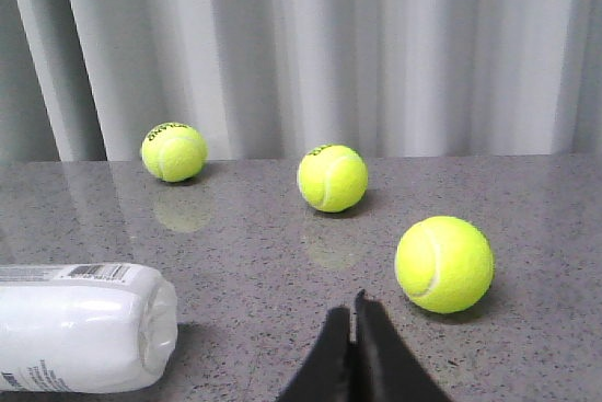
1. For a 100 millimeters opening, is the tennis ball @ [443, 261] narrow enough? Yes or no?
Yes
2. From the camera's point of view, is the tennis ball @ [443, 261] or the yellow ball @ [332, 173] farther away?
The yellow ball
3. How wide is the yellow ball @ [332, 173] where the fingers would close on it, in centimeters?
~6.7 centimeters
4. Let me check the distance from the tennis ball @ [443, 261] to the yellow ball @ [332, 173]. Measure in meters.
~0.181 meters
